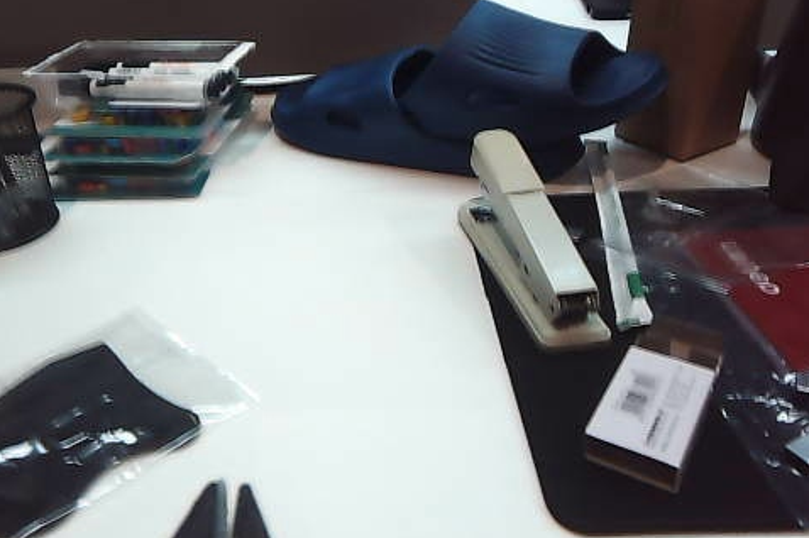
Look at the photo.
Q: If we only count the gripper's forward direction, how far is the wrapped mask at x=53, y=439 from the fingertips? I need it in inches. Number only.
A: 7.7
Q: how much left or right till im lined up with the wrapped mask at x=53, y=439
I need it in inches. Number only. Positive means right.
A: -4.5
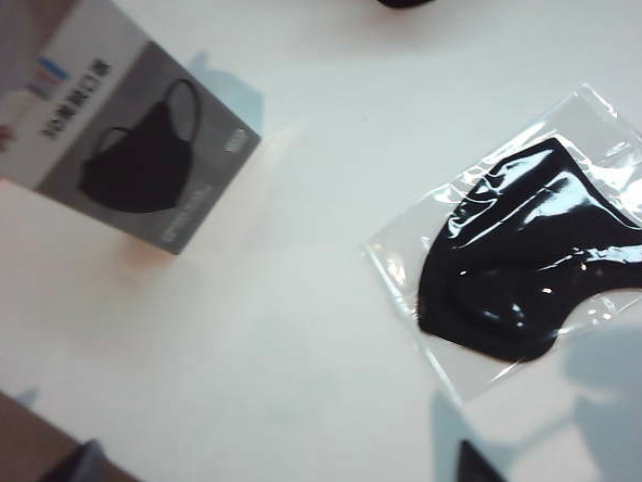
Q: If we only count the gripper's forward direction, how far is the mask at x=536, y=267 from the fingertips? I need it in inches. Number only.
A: 6.5
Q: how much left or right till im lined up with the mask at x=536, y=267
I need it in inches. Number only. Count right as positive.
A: 4.7
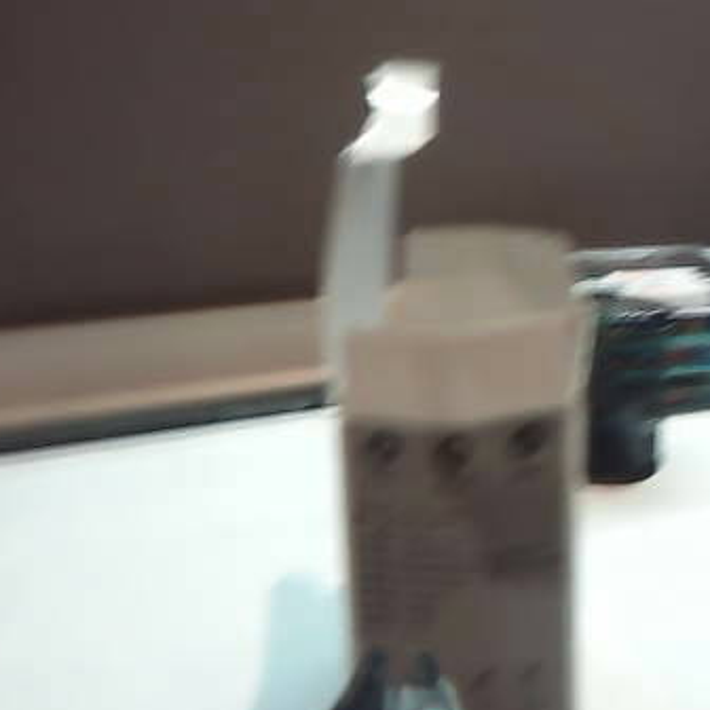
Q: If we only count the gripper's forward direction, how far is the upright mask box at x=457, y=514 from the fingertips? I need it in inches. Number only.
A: 6.7
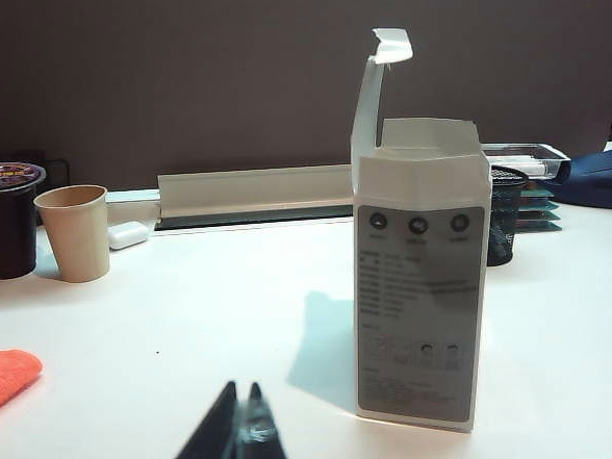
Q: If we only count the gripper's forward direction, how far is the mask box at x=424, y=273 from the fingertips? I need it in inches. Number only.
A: 6.5
